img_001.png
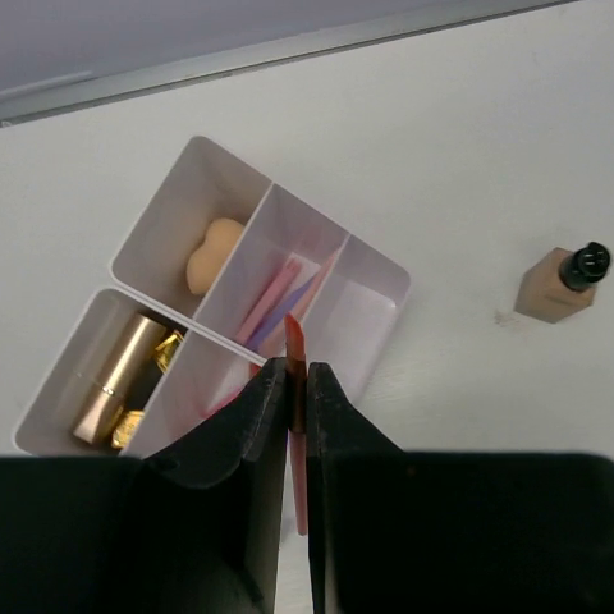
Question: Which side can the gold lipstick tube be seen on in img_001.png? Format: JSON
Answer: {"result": "left"}

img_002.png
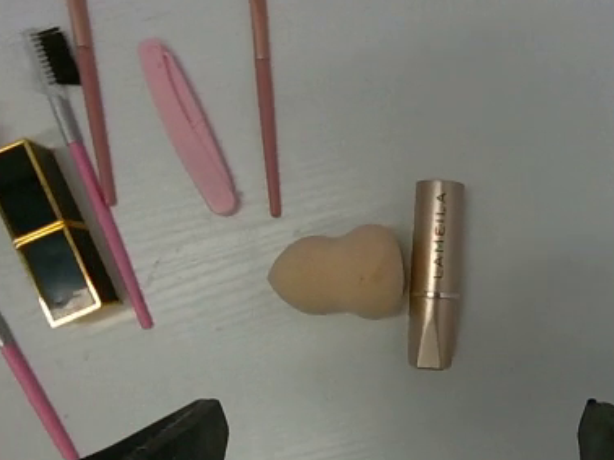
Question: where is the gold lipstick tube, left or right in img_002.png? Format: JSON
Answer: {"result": "right"}

